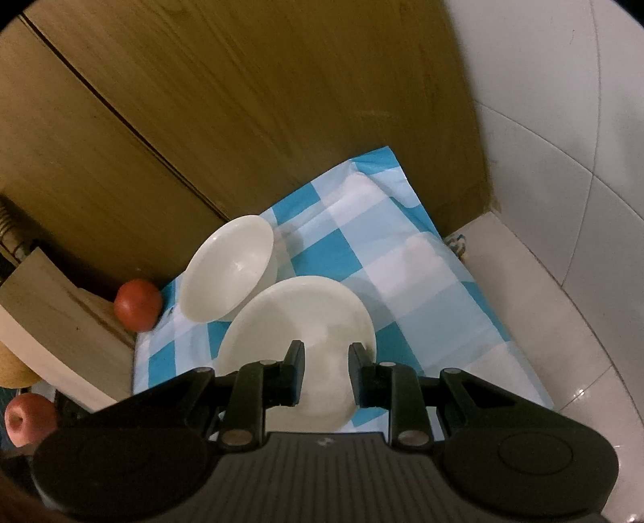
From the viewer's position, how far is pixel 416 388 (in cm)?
8.0

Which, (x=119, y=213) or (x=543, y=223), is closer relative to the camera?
(x=119, y=213)

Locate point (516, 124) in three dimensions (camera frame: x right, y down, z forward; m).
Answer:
(0.239, -0.199, 0.290)

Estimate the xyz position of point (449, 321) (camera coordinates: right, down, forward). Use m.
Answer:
(0.081, 0.027, 0.188)

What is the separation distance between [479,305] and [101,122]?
1.257 feet

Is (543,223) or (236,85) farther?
(543,223)

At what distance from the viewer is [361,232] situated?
0.27 meters

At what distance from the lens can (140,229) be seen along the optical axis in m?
0.32

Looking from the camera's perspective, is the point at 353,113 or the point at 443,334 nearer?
the point at 443,334

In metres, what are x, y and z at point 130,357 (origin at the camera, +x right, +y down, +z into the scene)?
(-0.263, 0.101, 0.330)

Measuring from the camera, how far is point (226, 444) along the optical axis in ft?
0.17

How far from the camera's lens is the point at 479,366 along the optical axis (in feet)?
0.54

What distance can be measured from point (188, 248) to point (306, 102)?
23.1cm

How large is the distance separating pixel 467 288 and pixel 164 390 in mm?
193

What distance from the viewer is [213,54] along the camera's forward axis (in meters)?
0.21

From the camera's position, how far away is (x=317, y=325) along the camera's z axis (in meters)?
0.21

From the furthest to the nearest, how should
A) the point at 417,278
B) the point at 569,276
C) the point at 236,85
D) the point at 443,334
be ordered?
1. the point at 569,276
2. the point at 236,85
3. the point at 417,278
4. the point at 443,334

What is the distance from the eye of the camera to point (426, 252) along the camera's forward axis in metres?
0.22

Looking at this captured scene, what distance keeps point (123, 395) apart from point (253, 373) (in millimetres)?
319

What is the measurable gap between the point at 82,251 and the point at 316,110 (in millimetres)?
344

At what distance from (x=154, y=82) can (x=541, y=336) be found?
0.61 meters

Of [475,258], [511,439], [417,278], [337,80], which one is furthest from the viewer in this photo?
[475,258]

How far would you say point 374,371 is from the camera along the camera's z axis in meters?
0.10
